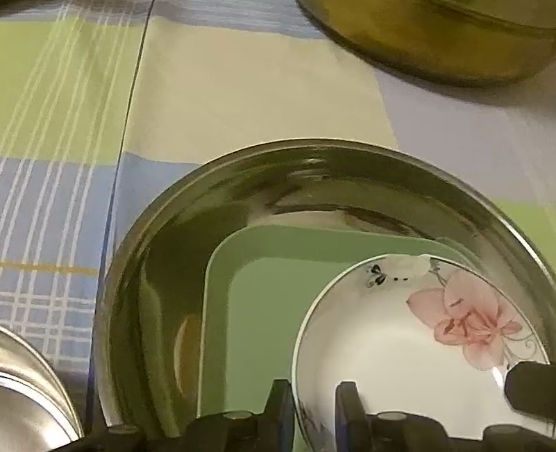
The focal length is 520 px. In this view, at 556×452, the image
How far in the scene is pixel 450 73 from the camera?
350 mm

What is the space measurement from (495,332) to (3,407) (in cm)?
20.4

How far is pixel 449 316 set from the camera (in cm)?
18.1

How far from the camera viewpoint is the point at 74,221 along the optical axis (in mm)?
250

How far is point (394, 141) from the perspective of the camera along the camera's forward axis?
12.68 inches

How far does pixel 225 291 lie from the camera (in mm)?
229

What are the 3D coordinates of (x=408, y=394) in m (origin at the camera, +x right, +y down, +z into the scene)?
(0.045, 0.058, 0.167)

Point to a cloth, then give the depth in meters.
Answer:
[19,104], 0.292 meters

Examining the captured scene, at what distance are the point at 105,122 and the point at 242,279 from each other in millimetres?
138

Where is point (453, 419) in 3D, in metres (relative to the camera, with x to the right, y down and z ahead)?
(0.061, 0.068, 0.164)

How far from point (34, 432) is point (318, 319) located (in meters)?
0.128

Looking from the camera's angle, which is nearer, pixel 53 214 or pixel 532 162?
pixel 53 214

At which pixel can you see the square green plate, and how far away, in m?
[248,326], 0.222 m

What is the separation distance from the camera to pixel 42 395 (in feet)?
0.632

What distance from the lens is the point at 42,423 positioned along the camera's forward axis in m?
0.187

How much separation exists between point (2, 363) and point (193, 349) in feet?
0.270

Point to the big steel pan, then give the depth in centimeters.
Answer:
[165,271], 21.2 centimeters

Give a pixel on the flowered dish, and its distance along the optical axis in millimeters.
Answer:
[422,340], 179 millimeters

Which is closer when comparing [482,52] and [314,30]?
[482,52]

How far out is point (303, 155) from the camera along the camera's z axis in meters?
0.249

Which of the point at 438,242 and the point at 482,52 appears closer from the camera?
the point at 438,242
